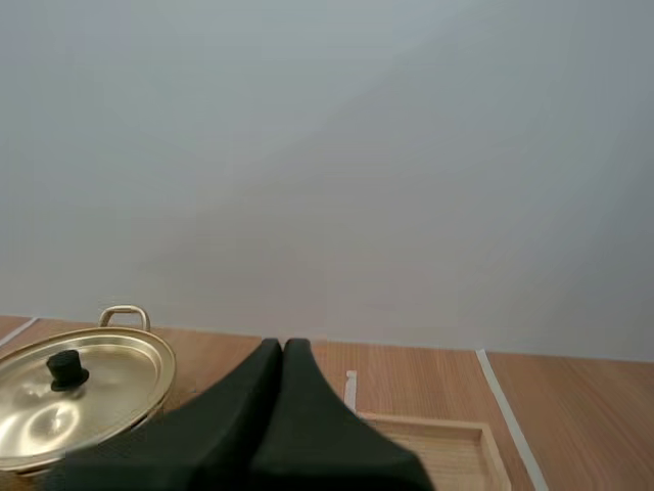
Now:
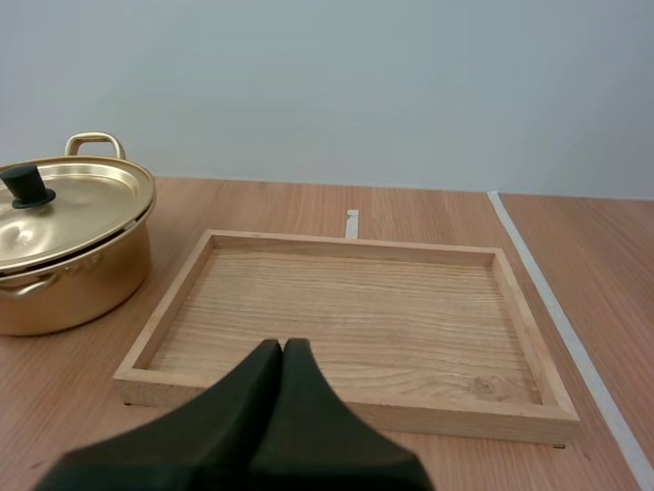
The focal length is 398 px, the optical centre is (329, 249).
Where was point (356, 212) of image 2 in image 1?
[354, 373]
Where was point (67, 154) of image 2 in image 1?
[100, 326]
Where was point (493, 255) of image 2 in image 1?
[480, 430]
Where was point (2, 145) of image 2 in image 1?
[37, 298]
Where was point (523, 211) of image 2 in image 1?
[509, 373]
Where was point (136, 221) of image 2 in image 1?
[158, 404]
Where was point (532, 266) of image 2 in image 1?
[520, 438]
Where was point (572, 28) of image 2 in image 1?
[533, 223]
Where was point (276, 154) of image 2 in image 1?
[282, 314]
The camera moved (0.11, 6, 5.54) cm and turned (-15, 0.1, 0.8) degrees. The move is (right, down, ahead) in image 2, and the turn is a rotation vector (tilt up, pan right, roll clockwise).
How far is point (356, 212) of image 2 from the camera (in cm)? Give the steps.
Same point in image 1: (354, 373)
Lens distortion: small
With the camera's turn undone = (354, 373) rotated by (15, -0.1, -0.8) degrees = (353, 265)
Shift in y = 265 − 212 = 53 px
Pixels from centre = 265 − 249 = 16 px
Depth = (focal length × move down − pixels from centre × move ahead) ÷ shift = (398 × 6 − 16 × 5.54) ÷ 53 = (2388 − 88.64) ÷ 53 = 2299.36 ÷ 53 = 43.4 cm
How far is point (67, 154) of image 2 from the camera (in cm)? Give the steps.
Same point in image 1: (100, 326)
Lens distortion: small
With the camera's turn undone = (100, 326) rotated by (15, -0.1, -0.8) degrees = (103, 224)
Shift in y = 224 − 154 = 70 px
Pixels from centre = 224 − 249 = -25 px
Depth = (focal length × move down − pixels from centre × move ahead) ÷ shift = (398 × 6 − (-25) × 5.54) ÷ 70 = (2388 − (-138.5)) ÷ 70 = 2526.5 ÷ 70 = 36.1 cm
